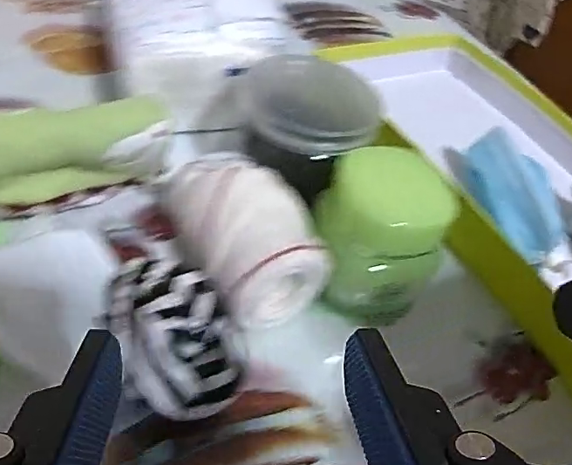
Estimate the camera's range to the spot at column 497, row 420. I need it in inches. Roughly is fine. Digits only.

8

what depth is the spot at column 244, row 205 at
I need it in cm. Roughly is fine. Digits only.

21

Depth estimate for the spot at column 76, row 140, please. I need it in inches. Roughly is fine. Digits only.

8

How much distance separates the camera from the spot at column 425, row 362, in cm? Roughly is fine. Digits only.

23

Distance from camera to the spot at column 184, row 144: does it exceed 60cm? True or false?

False

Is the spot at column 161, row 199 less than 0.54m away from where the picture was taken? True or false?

True

